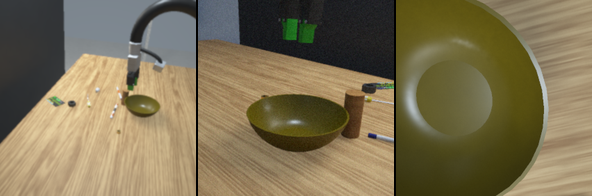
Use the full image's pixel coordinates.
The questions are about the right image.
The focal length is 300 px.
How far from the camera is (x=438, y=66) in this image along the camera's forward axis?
25.6 cm

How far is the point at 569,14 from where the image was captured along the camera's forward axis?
0.23 m

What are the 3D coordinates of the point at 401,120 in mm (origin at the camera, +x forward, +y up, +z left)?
(264, -19, 77)

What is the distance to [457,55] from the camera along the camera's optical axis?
0.824ft

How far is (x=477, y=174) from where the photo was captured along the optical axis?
0.24m

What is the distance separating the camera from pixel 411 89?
26.3 cm

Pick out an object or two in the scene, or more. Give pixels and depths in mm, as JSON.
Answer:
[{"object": "bowl", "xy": [434, 100], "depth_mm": 262}]

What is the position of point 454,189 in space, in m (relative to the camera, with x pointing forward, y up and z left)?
(0.241, -0.074, 0.031)

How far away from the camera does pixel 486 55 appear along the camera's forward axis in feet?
0.80

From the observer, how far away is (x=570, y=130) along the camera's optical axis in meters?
0.25

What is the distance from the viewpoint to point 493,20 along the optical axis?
0.20m
